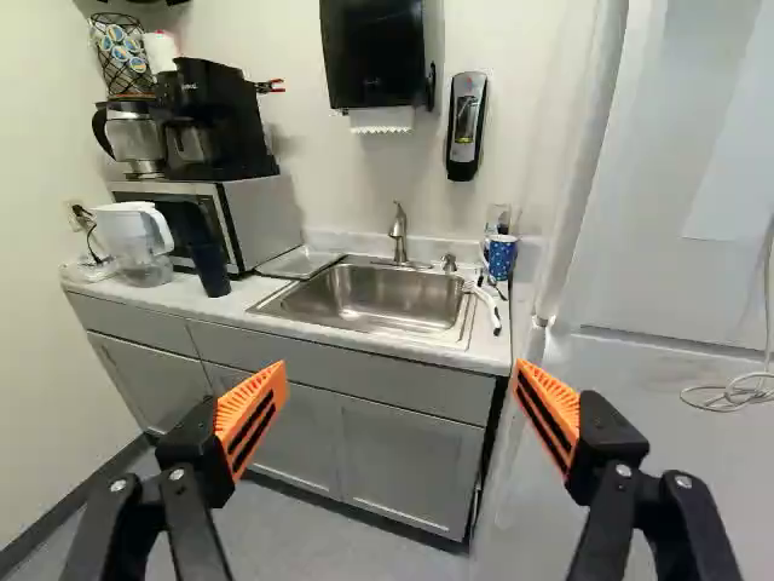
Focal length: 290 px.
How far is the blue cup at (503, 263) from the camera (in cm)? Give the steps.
Actual size ≈ 14.2 cm
Edges: (503, 235), (503, 280)
Size in the image = 280 - 235 = 45 px
Distance from the camera = focal length * actual size / size in the image = 290 * 14.2 / 45 = 91.5 cm
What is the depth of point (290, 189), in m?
1.13
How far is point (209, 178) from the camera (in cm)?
84.4
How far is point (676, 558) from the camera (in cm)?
8.3
